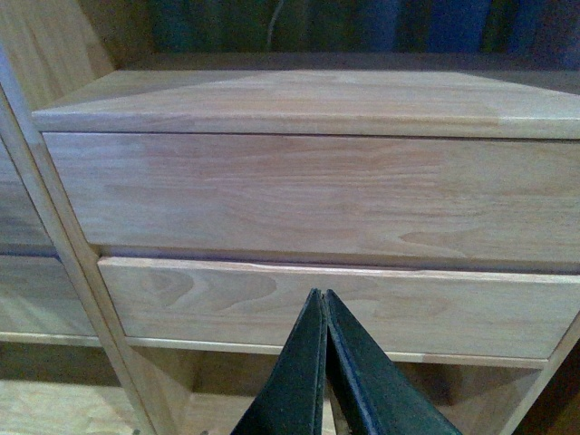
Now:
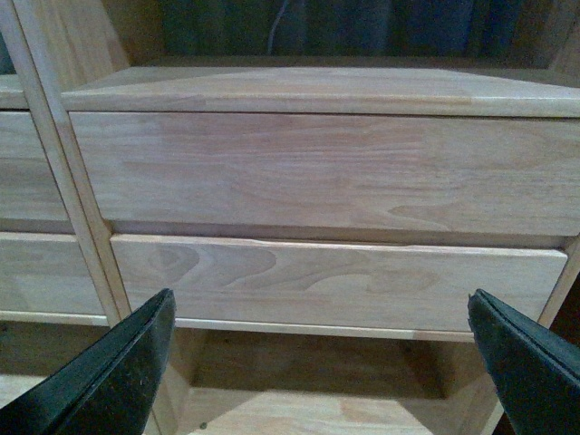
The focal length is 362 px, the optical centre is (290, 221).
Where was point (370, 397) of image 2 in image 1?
hidden
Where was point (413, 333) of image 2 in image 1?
[423, 356]
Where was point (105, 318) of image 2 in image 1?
[98, 339]
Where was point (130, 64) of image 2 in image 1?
[114, 67]
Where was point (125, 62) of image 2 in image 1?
[108, 65]
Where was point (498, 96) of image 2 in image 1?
[529, 115]
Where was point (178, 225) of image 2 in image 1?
[170, 248]
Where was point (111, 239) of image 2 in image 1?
[99, 263]
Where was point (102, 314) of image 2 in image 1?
[95, 336]
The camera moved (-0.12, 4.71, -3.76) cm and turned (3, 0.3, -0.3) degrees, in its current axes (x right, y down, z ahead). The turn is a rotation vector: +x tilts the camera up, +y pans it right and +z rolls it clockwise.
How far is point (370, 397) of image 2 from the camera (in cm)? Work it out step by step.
Match in image 1: hidden, so can't triangulate
Estimated depth: about 75.9 cm
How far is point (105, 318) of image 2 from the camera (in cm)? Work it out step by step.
Match in image 1: (98, 339)
Lens distortion: small
Without the rotation = (98, 339) rotated by (-3, -0.3, 0.3) degrees = (91, 360)
Disparity in y = 360 - 318 = 42 px
Pixels from centre = 360 - 221 = 139 px
Depth = (focal length * move down - pixels from centre * move ahead) / disparity = (362 * 4.71 - 139 * (-3.76)) / 42 = (1705.02 - (-522.64)) / 42 = 2227.66 / 42 = 53.0 cm
